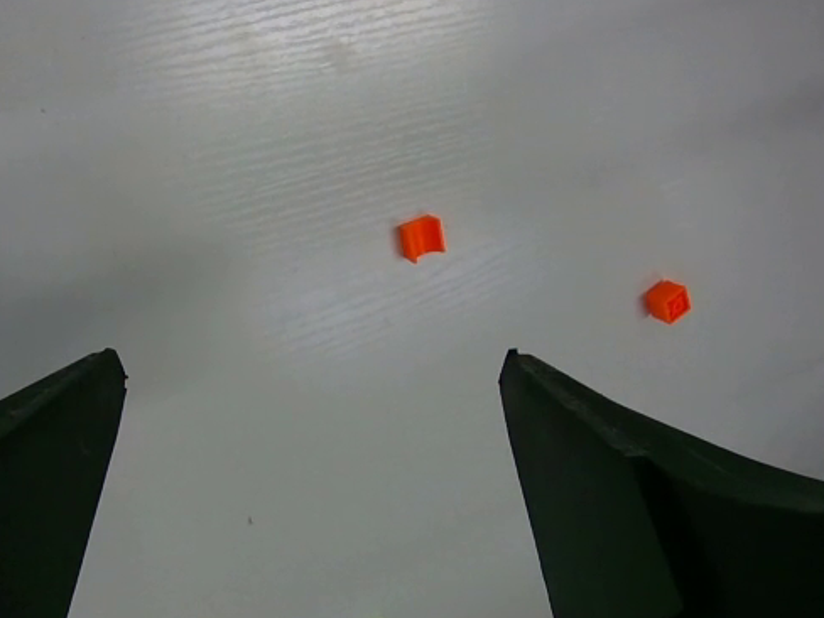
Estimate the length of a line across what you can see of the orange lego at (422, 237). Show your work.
True size: about 1.9 cm
Opposite edges: (401, 245), (442, 230)
Size in pixels = sqrt((442 - 401)^2 + (245 - 230)^2) = 44 px
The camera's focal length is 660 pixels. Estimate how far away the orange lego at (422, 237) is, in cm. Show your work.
Distance from the camera = focal length * true size / size in pixels = 660 * 1.9 / 44 = 28.5 cm
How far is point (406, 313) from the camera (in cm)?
30.0
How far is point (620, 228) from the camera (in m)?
0.336
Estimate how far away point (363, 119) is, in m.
0.264
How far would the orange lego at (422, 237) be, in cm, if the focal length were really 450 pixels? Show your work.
Distance from the camera = focal length * true size / size in pixels = 450 * 1.9 / 44 = 19.4 cm
